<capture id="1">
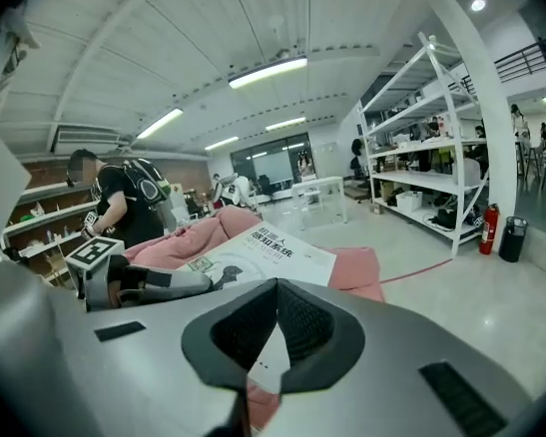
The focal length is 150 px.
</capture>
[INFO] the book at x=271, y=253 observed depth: 0.9 feet.
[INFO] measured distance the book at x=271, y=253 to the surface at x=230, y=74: 9.7 feet.
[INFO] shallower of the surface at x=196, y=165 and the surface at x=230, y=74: The surface at x=230, y=74.
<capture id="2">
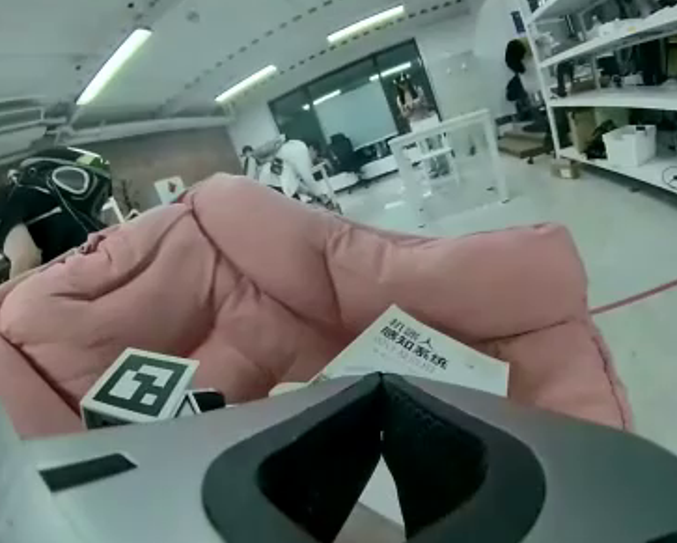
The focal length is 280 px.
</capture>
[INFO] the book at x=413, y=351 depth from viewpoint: 1.0 feet.
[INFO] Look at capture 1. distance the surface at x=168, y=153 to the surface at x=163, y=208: 5.4 feet.
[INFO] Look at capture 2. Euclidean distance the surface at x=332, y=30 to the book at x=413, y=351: 16.7 feet.
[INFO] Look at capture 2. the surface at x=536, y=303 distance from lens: 1.1 feet.
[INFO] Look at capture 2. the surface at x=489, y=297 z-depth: 1.2 feet.
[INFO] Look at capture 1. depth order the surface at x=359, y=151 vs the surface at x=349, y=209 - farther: The surface at x=359, y=151.
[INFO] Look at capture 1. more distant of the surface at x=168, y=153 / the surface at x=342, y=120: The surface at x=342, y=120.
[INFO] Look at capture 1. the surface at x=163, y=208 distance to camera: 12.1 feet.
